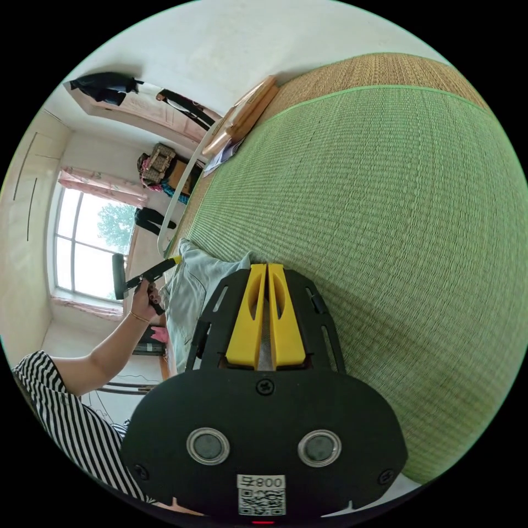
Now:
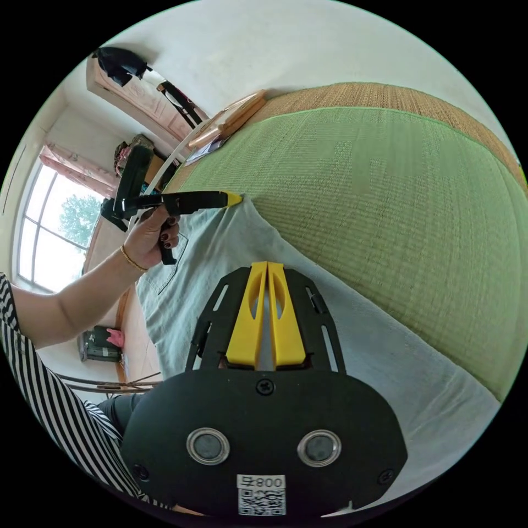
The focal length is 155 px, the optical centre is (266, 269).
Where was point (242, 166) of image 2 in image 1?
[260, 189]
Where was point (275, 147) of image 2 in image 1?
[302, 157]
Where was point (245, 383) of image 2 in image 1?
on the gripper
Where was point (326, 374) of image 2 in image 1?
on the gripper
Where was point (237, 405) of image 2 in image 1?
on the gripper
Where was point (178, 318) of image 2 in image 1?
hidden
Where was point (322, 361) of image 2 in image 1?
on the gripper
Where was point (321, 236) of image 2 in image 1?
[369, 366]
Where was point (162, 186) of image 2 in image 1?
[192, 190]
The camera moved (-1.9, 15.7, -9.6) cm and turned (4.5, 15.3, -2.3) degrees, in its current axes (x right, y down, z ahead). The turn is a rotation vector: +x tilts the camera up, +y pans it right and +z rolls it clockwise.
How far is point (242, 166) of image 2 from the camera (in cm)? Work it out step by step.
Same point in image 1: (260, 189)
Lens distortion: too large to triangulate
Depth by eye ~ 40.6 cm
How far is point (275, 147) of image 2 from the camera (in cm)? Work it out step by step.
Same point in image 1: (302, 157)
Lens distortion: too large to triangulate
Depth by eye ~ 35.5 cm
